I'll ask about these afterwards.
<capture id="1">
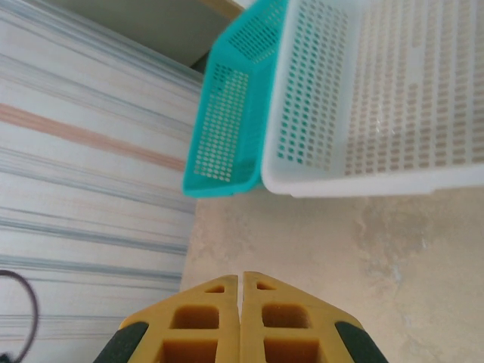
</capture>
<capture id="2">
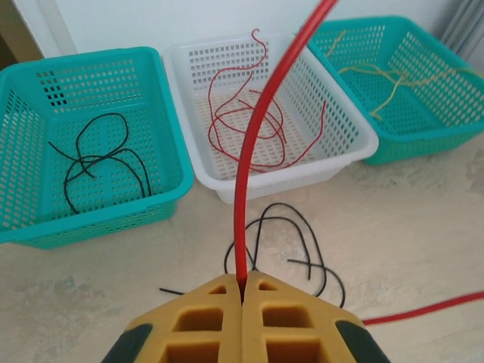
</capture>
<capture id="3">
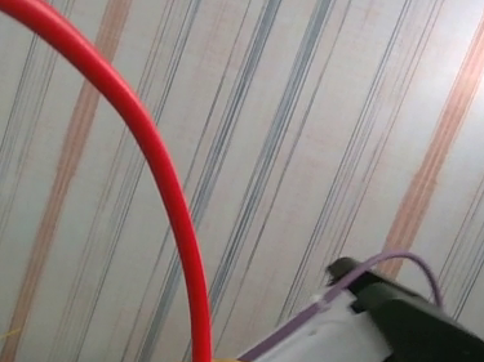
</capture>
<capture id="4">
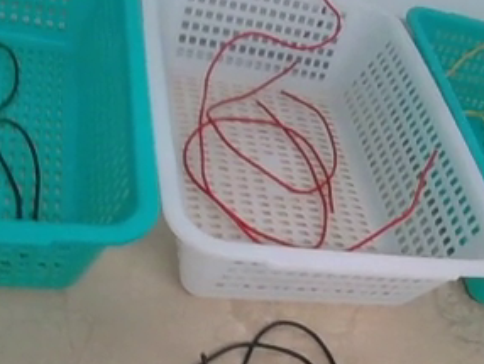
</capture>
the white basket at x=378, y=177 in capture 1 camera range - 9.4in
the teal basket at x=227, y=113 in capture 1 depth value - 25.5in
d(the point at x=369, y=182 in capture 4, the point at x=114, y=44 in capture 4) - 10.3in
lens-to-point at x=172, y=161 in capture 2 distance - 17.2in
